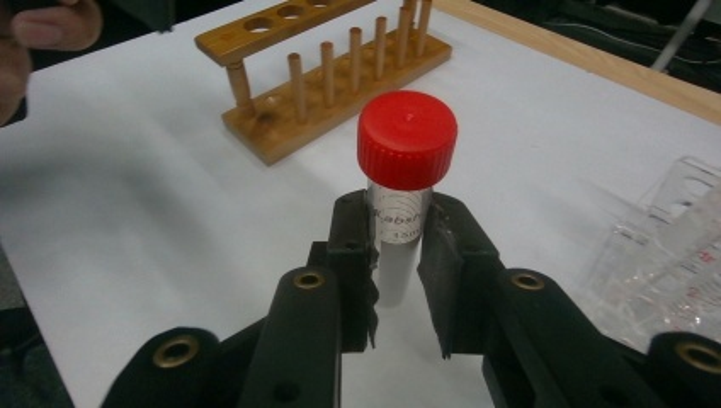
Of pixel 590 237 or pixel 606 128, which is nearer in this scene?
pixel 590 237

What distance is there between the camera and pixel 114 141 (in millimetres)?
316

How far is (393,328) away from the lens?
0.714ft

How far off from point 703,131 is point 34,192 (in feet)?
1.840

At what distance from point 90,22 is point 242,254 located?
0.487 feet

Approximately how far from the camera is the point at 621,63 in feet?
1.435

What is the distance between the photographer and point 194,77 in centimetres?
37.8

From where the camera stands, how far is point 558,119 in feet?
1.115

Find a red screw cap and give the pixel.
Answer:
(405, 182)

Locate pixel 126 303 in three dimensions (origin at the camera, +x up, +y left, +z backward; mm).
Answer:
(-61, 143, -225)

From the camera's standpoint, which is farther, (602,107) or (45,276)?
(602,107)

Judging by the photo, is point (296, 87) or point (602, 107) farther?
point (602, 107)

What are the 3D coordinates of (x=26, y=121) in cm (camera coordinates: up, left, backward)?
(7.4, 30.1, -33.2)

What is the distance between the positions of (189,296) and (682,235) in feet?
0.853

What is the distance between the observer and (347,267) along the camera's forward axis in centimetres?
7.5

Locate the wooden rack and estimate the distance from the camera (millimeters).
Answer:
(332, 72), 296 millimeters

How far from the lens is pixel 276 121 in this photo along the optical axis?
31.1cm

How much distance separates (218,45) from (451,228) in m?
0.239

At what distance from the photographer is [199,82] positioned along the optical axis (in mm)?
372
